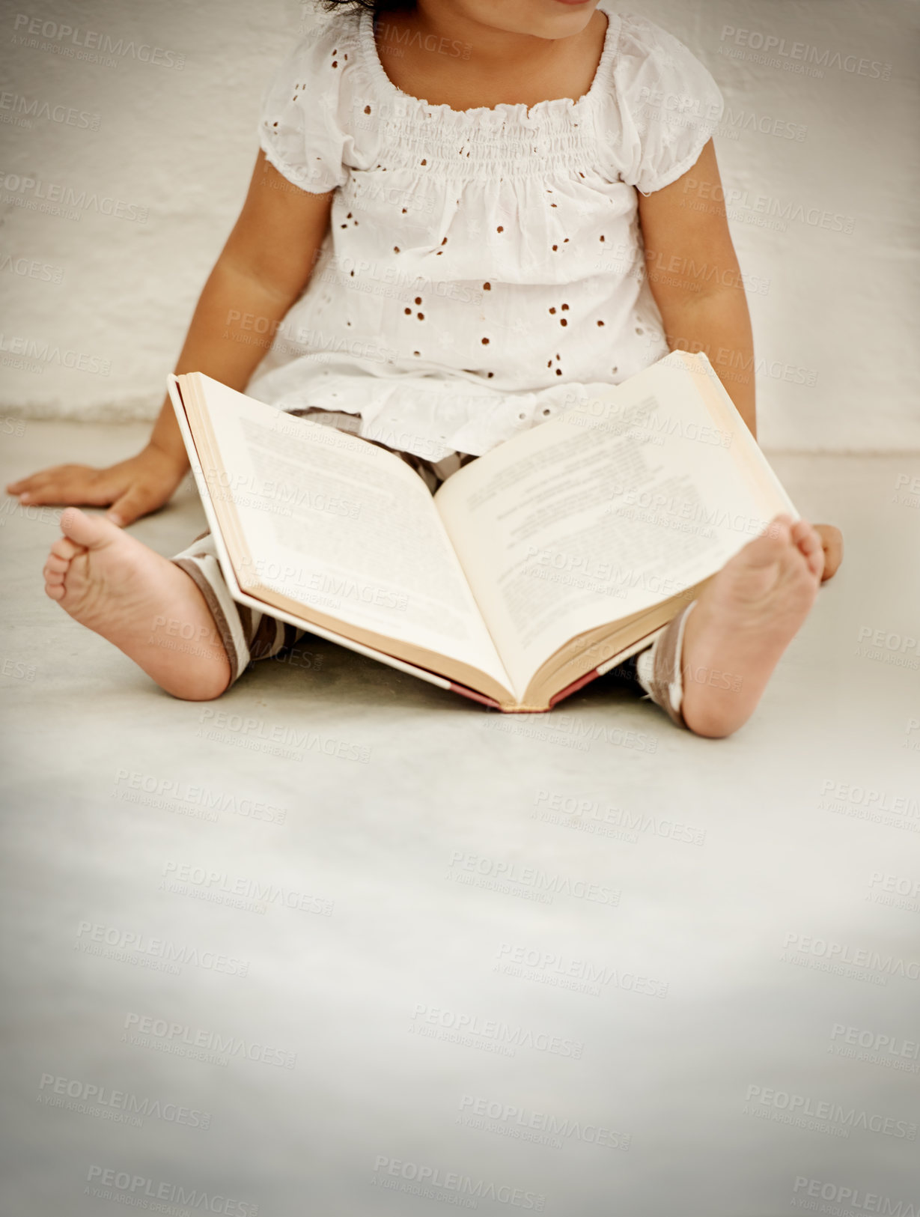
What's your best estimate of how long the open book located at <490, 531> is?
11.3 inches
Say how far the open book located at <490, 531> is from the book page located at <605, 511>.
2.5 inches
